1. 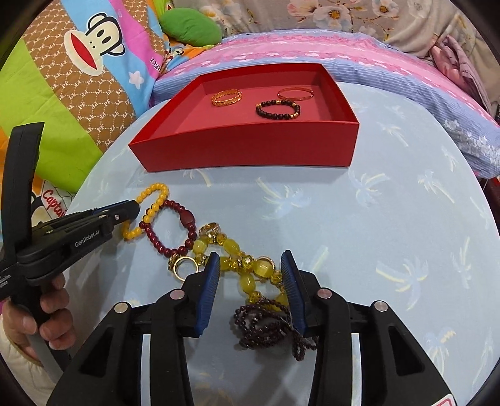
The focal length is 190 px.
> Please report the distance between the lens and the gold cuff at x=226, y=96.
0.318 m
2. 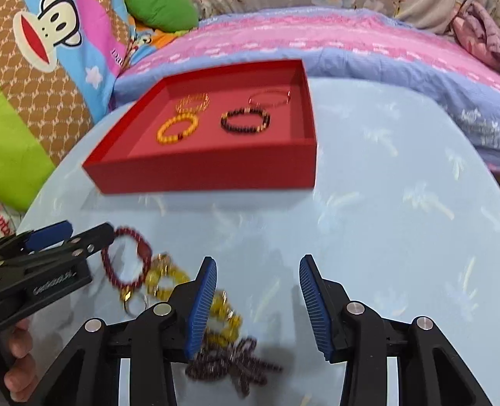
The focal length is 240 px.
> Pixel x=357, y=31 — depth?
0.557 m
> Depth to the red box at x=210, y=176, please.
0.206 m
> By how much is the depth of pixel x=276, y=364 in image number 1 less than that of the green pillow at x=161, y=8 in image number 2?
0.557 m
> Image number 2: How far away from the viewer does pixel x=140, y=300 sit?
0.163 m
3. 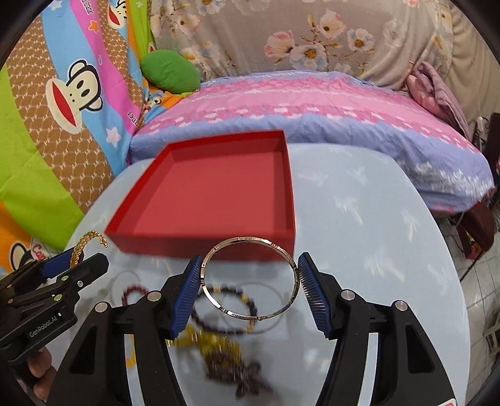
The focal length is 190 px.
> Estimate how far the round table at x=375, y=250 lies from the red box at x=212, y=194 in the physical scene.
0.245 m
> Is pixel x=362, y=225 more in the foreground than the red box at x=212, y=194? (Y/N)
Y
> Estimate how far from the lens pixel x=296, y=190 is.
0.280 m
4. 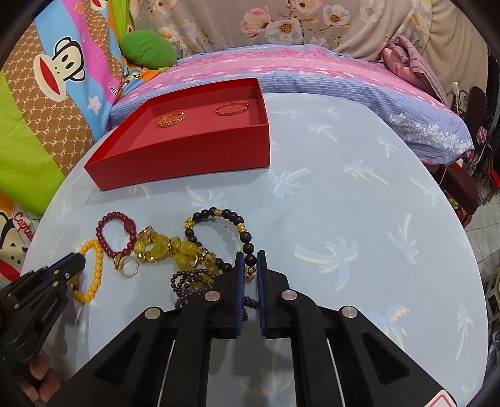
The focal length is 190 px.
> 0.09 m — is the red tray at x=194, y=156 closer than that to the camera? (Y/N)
N
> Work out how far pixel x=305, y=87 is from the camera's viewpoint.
0.380 m
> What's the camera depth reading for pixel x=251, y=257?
0.133 m
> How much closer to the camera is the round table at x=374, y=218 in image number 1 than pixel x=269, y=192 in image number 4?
0.047 m
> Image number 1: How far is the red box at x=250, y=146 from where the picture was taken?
0.169 m
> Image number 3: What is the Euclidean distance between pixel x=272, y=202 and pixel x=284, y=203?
0.018 m
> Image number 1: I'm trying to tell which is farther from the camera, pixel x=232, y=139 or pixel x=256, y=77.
pixel x=256, y=77
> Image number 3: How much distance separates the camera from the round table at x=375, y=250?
0.190 m
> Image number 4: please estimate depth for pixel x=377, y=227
0.146 m
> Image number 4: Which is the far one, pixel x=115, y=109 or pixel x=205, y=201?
pixel x=115, y=109
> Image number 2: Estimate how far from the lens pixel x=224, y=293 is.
0.158 m
